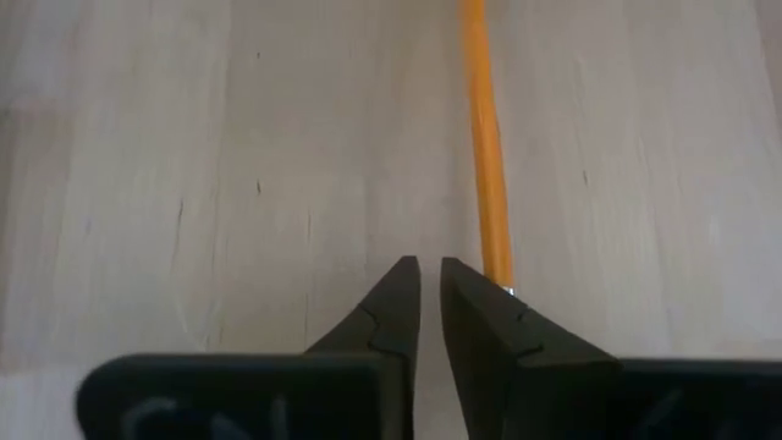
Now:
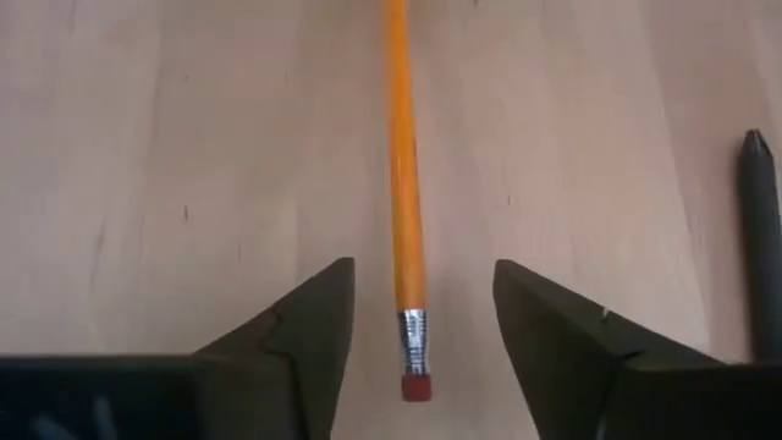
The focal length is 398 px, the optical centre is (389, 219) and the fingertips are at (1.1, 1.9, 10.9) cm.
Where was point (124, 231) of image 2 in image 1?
[201, 207]
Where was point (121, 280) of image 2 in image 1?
[199, 255]
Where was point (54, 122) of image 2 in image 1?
[134, 105]
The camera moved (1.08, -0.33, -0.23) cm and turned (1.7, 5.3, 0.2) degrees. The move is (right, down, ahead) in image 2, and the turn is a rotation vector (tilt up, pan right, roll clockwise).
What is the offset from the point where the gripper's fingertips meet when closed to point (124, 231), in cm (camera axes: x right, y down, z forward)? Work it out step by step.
Same point in image 1: (201, 207)
Lens distortion: small, but the point shifts too little to triangulate reliably
Depth by eye ~ 11.9 cm
Right of the camera = (x - centre x) * depth / focal length = (124 - 389) * 11.9 / 398 = -7.9 cm
Down from the camera = (y - centre y) * depth / focal length = (231 - 219) * 11.9 / 398 = 0.4 cm
From the fingertips = (right, down, depth) - fingertips = (-7.9, 0.4, 11.9) - (1.1, 1.9, 10.9) = (-9.0, -1.5, 1.0) cm
Is that point where the fingertips would close? no
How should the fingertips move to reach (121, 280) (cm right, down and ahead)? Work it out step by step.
Same point in image 1: (199, 255)
Lens distortion: small, but the point shifts too little to triangulate reliably
Depth by eye ~ 11.6 cm
Right of the camera = (x - centre x) * depth / focal length = (121 - 389) * 11.6 / 398 = -7.8 cm
Down from the camera = (y - centre y) * depth / focal length = (280 - 219) * 11.6 / 398 = 1.8 cm
From the fingertips = (right, down, depth) - fingertips = (-7.8, 1.8, 11.6) - (1.1, 1.9, 10.9) = (-8.9, -0.1, 0.7) cm
Is that point where the fingertips would close? no
